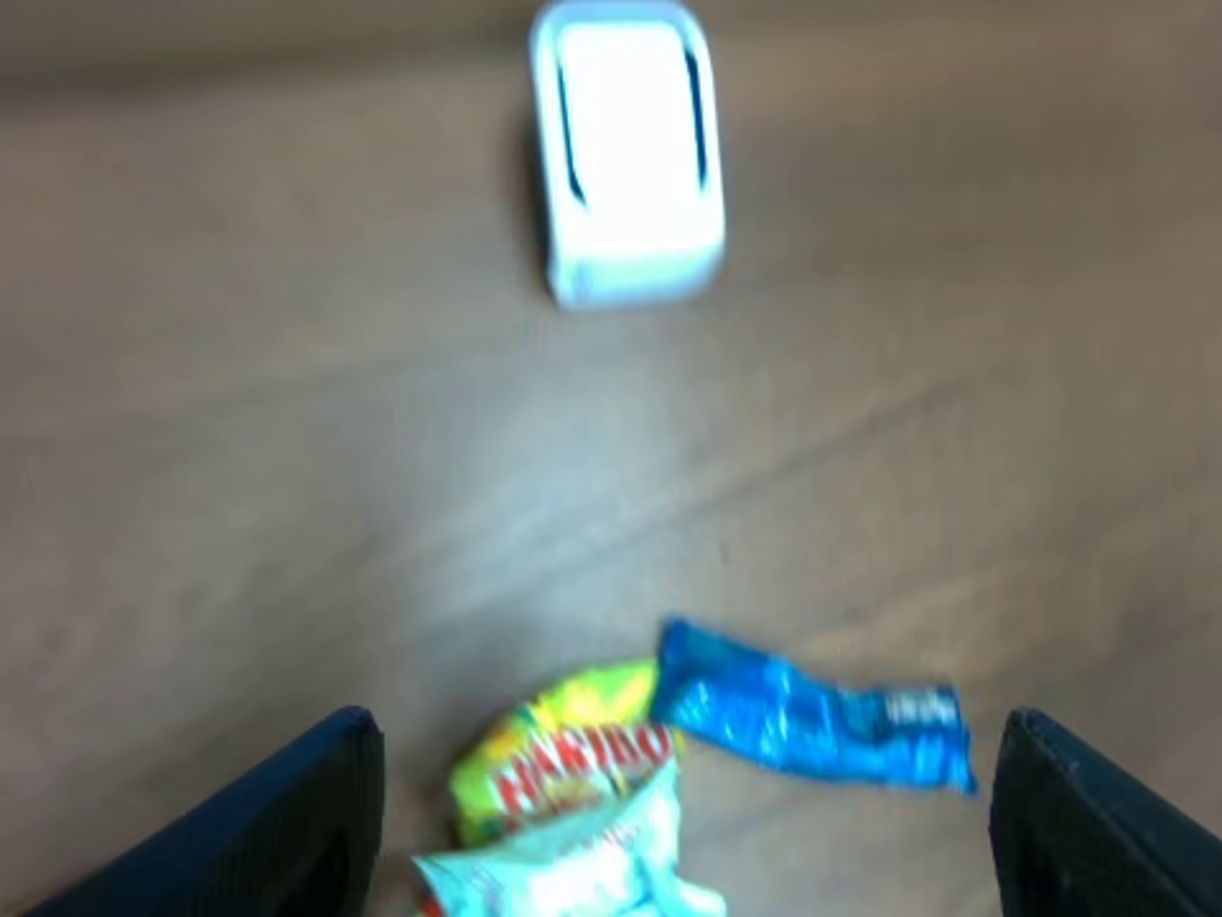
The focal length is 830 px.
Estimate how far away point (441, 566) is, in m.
0.42
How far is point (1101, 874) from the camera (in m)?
0.06
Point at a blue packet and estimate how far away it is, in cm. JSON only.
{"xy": [818, 729], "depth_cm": 42.2}
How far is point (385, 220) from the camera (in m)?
0.45
